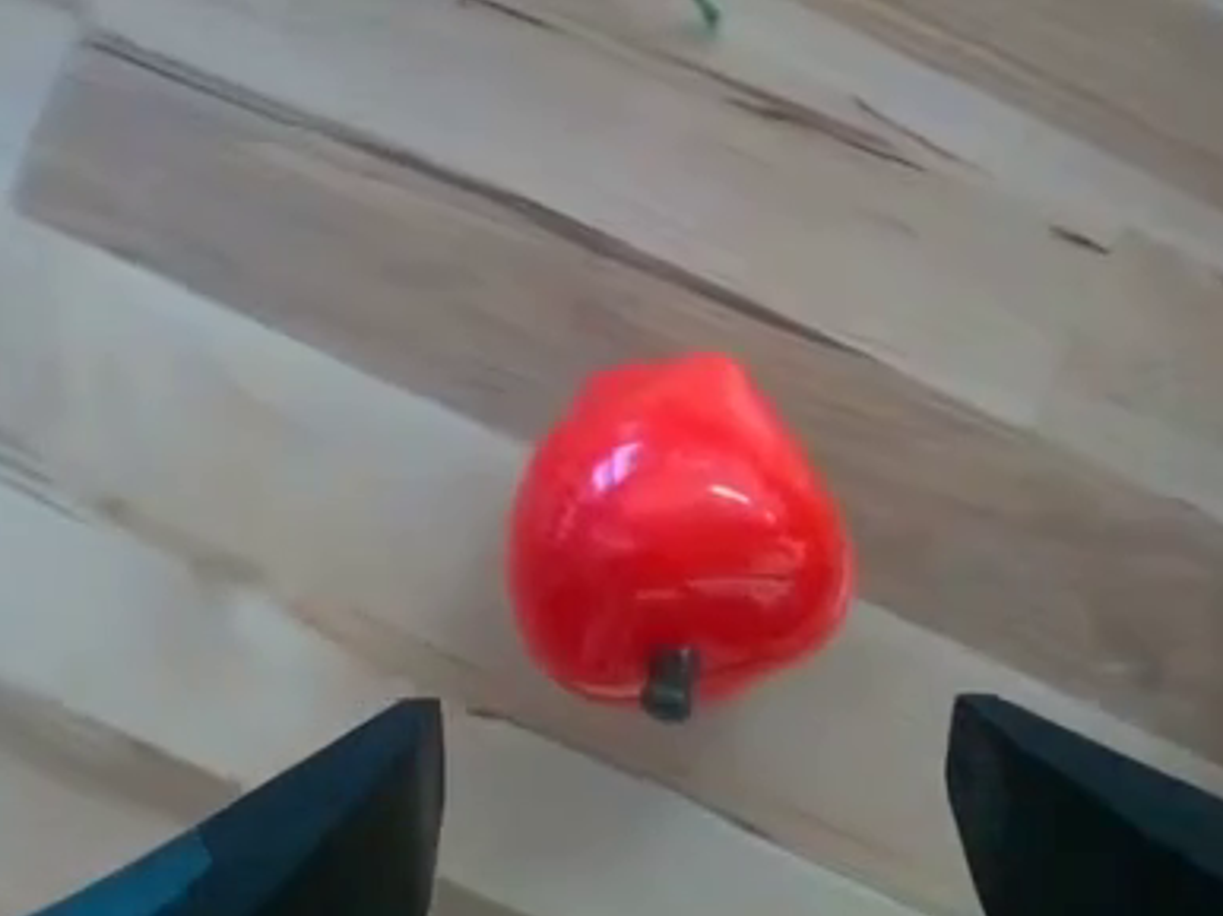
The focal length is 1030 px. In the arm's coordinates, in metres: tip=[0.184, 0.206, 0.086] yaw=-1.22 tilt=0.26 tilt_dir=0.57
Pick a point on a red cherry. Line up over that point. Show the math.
Red cherry: at (679, 556)
Where the gripper would land: (700, 658)
Gap right in the picture ≈ -0.004 m
Gap up in the picture ≈ 0.015 m
Picture right, in the arm's axes = (cos(yaw), sin(yaw)) = (cos(-1.22), sin(-1.22)) = (0.344, -0.939)
Picture up, in the arm's axes = (-sin(yaw), cos(yaw)) = (0.939, 0.344)
Move = gap right × picture right + gap up × picture up = -0.004 × (0.344, -0.939) + 0.015 × (0.939, 0.344) = (0.013, 0.009) m
Target = tip + move = (0.184, 0.206) + (0.013, 0.009) = (0.197, 0.215) m
Distance to move = √(0.013² + 0.009²) = 0.016 m
Lined up before the move (within 0.02 m)? 0.016 < 0.02, so yes
